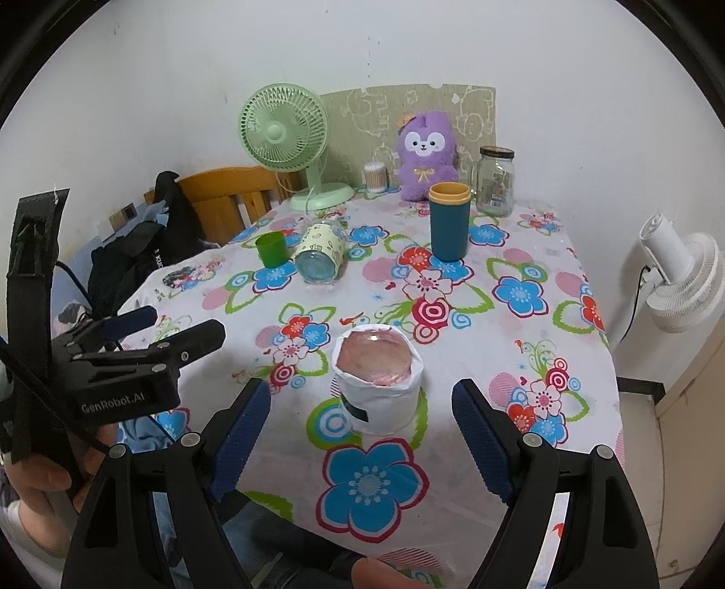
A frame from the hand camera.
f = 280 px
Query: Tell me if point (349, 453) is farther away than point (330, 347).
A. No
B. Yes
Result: A
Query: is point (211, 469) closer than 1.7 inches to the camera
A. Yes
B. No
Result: B
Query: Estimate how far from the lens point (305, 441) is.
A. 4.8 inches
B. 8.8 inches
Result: B
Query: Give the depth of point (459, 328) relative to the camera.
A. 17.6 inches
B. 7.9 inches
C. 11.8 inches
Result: C
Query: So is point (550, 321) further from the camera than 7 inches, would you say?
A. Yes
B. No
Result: A
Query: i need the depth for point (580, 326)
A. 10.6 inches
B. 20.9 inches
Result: A
